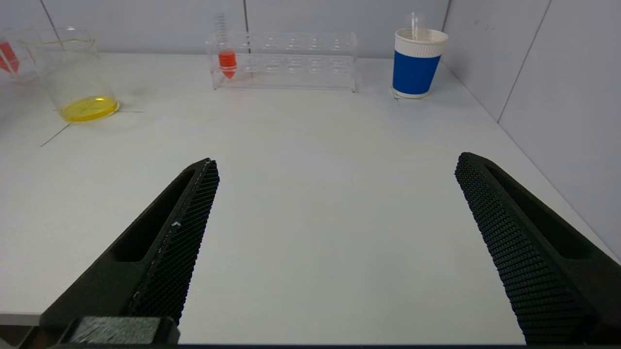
> Is it the case that point [407, 206] is closer to the camera than point [378, 36]?
[A] Yes
[B] No
A
> which of point [84, 77] and point [198, 57] does the camera see from farther away
[A] point [84, 77]
[B] point [198, 57]
B
> hey which is further back, point [561, 269] or point [67, 37]
[A] point [67, 37]
[B] point [561, 269]
A
> Depth reading at point [151, 151]?
[A] 774 millimetres
[B] 375 millimetres
[C] 539 millimetres
B
> Could you tell me how far apart point [561, 269] and point [84, 77] really are?
[A] 1245 millimetres
[B] 797 millimetres
[C] 510 millimetres
[D] 1946 millimetres
C
> dist point [407, 206] to point [67, 37]?
[A] 490 millimetres
[B] 932 millimetres
A
